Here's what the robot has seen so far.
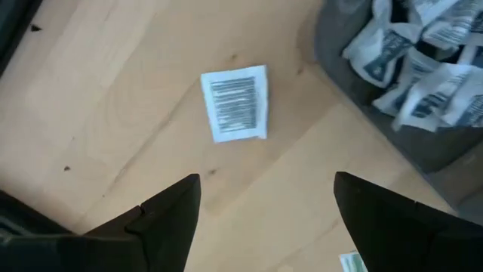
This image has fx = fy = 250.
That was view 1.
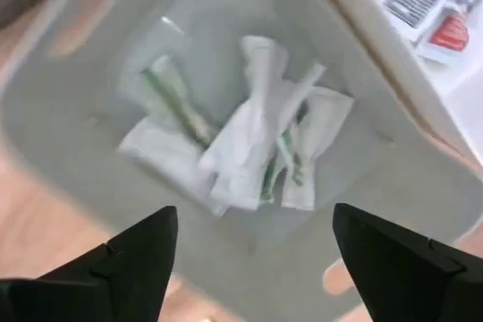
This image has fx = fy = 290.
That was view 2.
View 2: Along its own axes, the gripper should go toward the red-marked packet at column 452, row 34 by 11.8 centimetres right and 6.9 centimetres up.
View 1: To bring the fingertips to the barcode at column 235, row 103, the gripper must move 1.6 centimetres left, 1.6 centimetres up and 9.0 centimetres forward.
